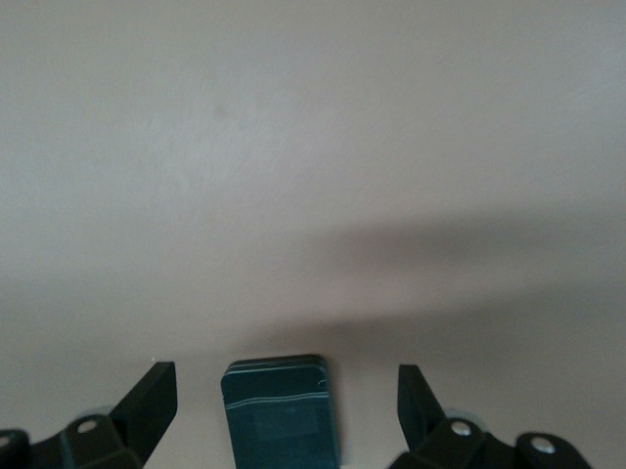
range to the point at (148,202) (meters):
0.254
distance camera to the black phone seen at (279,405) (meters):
0.248
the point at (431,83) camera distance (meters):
0.230
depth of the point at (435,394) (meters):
0.254
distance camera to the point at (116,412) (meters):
0.114
